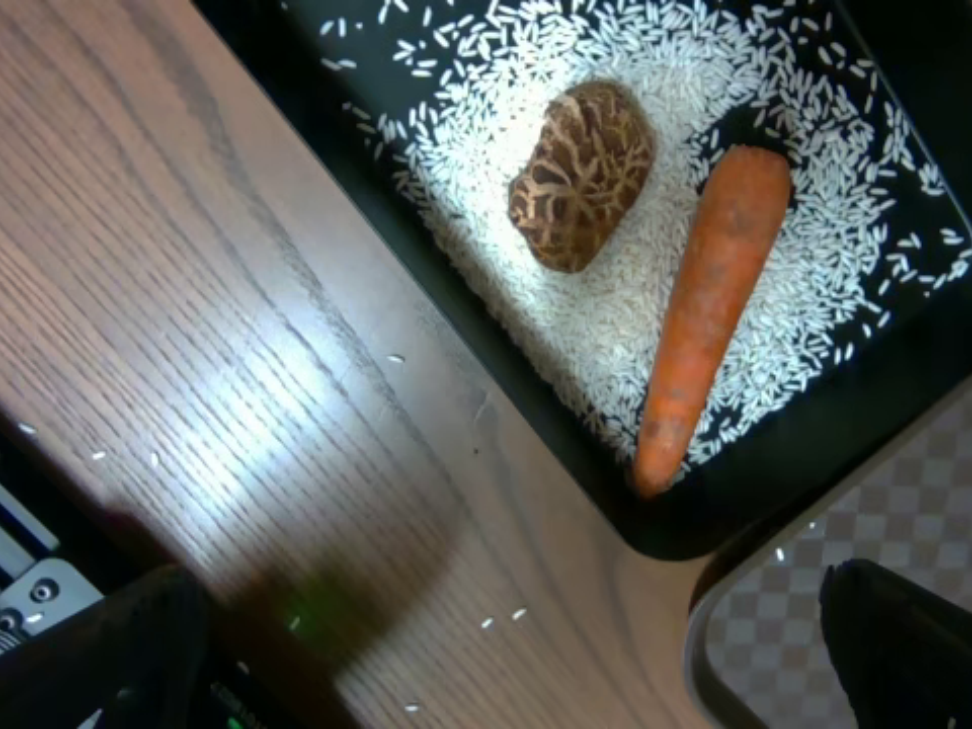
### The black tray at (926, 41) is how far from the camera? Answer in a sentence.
By my estimate, the black tray at (926, 41) is 21.8 cm from the camera.

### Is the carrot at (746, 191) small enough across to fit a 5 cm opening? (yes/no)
Yes.

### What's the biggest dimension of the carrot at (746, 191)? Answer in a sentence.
Measured along its longest side, the carrot at (746, 191) is about 13.3 cm.

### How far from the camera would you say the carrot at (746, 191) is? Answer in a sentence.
From the viewpoint of this photo, the carrot at (746, 191) is 22.1 cm away.

